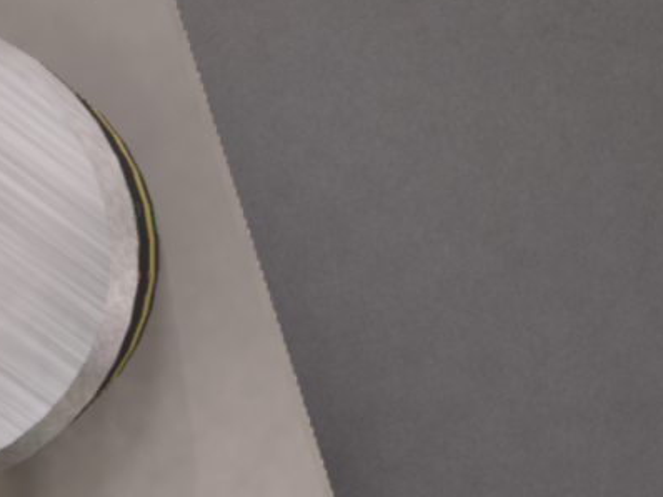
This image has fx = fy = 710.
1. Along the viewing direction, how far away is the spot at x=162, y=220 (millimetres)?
The camera is 156 mm from the spot at x=162, y=220.
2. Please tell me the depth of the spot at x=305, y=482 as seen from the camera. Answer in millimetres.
I'd say 159 mm.
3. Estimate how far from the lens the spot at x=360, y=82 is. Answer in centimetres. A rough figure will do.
Looks like 106 cm.
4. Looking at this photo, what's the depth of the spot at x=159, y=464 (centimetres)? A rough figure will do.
Roughly 16 cm.
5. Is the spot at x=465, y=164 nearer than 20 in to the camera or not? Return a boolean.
false
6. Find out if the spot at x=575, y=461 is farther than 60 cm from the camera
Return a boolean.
true
